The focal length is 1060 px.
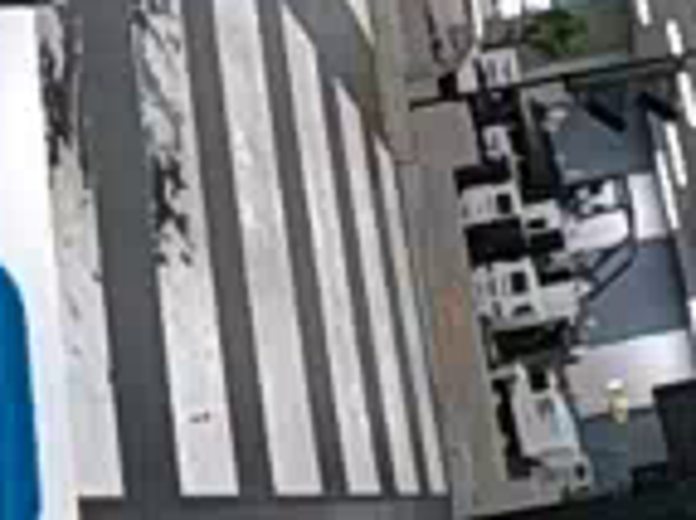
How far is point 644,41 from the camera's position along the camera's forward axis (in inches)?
283.29

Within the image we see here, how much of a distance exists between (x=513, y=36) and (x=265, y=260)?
427.6 cm

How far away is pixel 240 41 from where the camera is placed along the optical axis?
404.3 centimetres

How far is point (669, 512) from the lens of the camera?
1549mm

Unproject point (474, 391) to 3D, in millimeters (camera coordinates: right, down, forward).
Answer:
(920, 947, 7546)

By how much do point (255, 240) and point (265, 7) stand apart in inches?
50.38

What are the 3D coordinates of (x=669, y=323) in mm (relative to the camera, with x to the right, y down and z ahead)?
(2542, 500, 8170)

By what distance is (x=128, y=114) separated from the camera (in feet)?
9.468

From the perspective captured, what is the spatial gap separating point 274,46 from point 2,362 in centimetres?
412.9

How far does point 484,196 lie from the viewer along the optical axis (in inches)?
321.74

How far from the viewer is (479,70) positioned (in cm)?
752.7

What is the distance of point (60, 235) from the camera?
2.383m

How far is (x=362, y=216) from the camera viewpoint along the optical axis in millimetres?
5706

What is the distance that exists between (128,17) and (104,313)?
0.952 metres

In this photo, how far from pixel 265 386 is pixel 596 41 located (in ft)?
15.415

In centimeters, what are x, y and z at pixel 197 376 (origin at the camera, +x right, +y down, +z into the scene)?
(-41.2, 32.6, 297.5)

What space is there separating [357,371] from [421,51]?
337.6 centimetres

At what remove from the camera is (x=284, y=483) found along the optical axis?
11.643 feet
